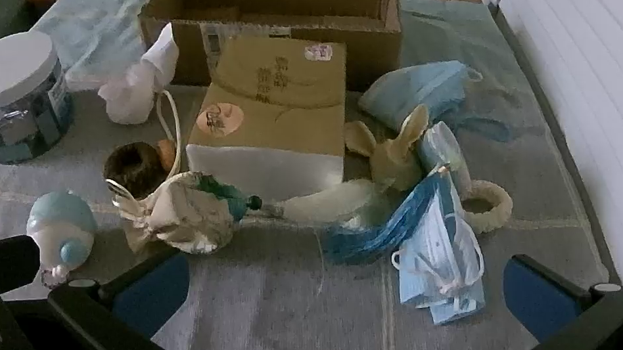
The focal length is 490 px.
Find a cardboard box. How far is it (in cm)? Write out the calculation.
Pixel: (267, 126)
Edges: (200, 112), (343, 125)
Apparent size = √((343 − 200)² + (125 − 112)²) = 144 px
Actual size ≈ 9.2 cm
Depth = focal length × actual size / apparent size = 490 × 9.2 / 144 = 31.3 cm
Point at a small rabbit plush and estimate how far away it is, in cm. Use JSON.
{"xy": [395, 167], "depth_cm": 32.9}
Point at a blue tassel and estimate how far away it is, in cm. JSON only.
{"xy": [344, 244], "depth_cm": 30.4}
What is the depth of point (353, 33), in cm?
38.6
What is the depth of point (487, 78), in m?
0.450
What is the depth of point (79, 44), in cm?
47.3
